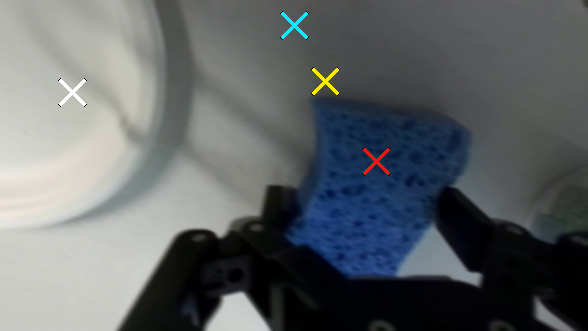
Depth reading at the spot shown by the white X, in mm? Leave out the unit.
136
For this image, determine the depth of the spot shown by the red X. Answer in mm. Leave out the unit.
136
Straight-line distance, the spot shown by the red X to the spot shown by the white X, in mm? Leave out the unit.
126
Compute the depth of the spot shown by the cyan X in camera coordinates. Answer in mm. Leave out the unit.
134
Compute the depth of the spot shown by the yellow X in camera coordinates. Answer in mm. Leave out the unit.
145
